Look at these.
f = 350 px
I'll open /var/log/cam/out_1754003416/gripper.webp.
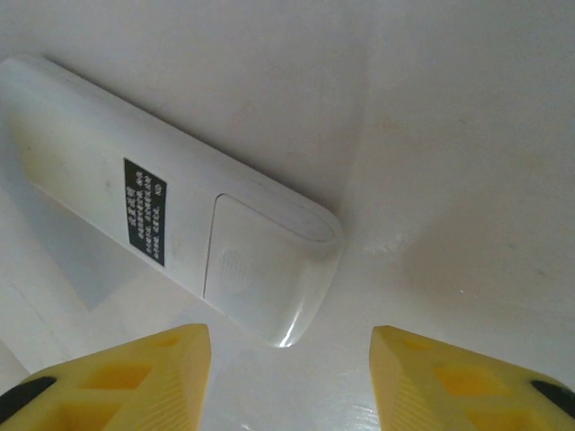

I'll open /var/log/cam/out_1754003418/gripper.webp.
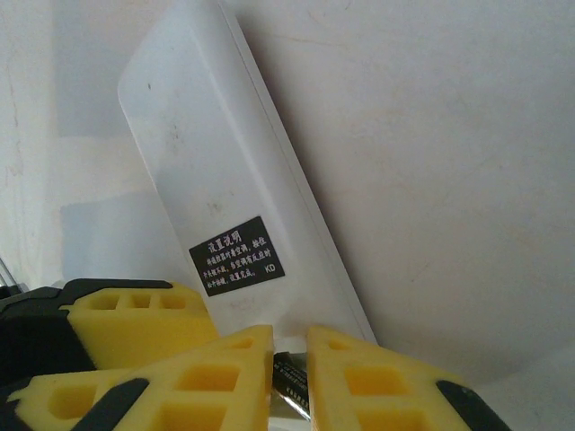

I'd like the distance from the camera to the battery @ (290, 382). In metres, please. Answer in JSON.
{"result_m": 0.098}

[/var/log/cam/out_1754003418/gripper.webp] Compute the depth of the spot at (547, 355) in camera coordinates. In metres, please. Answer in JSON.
{"result_m": 0.072}

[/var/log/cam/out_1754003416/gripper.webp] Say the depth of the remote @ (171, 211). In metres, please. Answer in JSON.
{"result_m": 0.107}

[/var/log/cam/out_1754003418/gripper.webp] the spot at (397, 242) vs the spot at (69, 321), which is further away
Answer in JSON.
{"result": "spot at (69, 321)"}

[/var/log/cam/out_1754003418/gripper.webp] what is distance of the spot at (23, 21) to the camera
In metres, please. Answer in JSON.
{"result_m": 0.222}

